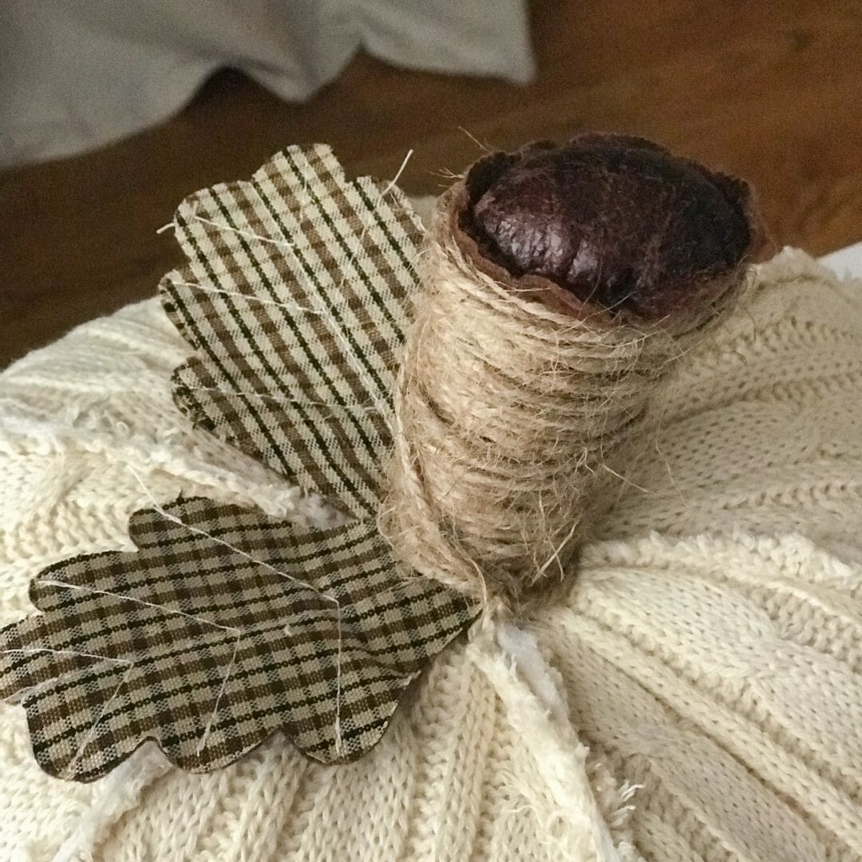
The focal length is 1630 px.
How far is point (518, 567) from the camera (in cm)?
34.3
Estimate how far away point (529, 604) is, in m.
0.348
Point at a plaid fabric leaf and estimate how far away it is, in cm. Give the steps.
Position in the image: (298, 318)
Edges: (284, 150), (310, 488)
Size in the image = sqrt((310 - 284)^2 + (488 - 150)^2) = 339 px
Real size ≈ 7.7 cm
Distance from the camera = focal length * real size / size in the image = 1630 * 7.7 / 339 = 37.0 cm
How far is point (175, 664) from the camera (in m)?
0.323
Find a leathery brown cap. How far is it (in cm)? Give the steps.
Position in the image: (606, 226)
Edges: (446, 207), (767, 244)
Size in the image = sqrt((767 - 446)^2 + (244 - 207)^2) = 323 px
Real size ≈ 5.4 cm
Distance from the camera = focal length * real size / size in the image = 1630 * 5.4 / 323 = 27.3 cm
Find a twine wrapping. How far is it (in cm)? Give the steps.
Position in the image: (512, 412)
Edges: (453, 584), (557, 288)
Size in the image = sqrt((557 - 453)^2 + (584 - 288)^2) = 314 px
Real size ≈ 5.9 cm
Distance from the camera = focal length * real size / size in the image = 1630 * 5.9 / 314 = 30.6 cm
